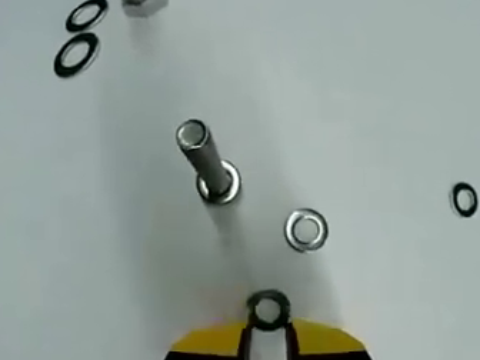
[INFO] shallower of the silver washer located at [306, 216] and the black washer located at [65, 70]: The silver washer
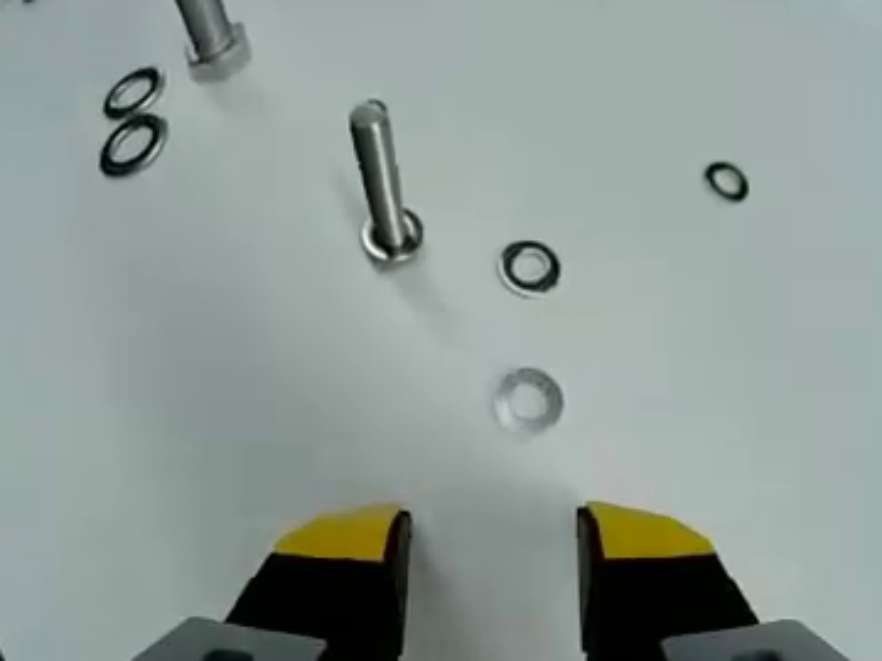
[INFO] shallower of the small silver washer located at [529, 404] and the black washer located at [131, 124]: The small silver washer
